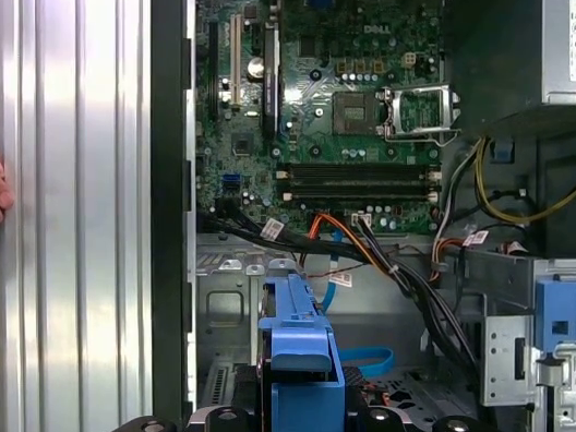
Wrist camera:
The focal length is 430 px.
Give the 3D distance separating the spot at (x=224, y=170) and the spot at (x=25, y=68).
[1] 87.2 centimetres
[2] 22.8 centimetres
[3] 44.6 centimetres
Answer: 2
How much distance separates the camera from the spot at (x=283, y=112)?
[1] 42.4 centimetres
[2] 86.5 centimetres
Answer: 1
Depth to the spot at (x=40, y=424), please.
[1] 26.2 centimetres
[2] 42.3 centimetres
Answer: 2
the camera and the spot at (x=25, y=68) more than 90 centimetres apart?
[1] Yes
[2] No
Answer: 2
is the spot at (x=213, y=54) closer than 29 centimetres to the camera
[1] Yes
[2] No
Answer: 2
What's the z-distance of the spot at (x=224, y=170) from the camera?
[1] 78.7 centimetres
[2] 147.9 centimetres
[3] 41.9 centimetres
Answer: 3
